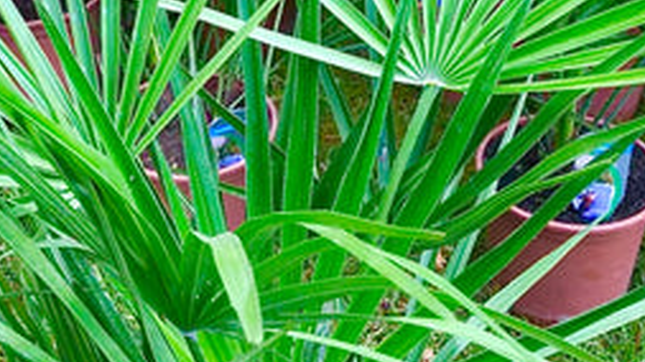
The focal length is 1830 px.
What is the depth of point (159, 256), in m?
1.265
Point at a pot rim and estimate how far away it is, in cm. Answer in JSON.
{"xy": [602, 225], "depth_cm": 201.7}
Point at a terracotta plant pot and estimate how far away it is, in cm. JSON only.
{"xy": [582, 261], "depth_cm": 204.9}
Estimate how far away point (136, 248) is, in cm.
126.5
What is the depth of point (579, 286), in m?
2.079
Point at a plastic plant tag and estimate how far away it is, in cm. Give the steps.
Position in the image: (602, 187)
Edge pixels: (585, 223), (630, 146)
Size in the image = √((630 - 585)² + (223 - 146)²) = 89 px
Real size ≈ 9.9 cm
Depth = focal length × real size / size in the image = 1830 × 9.9 / 89 = 203.6 cm
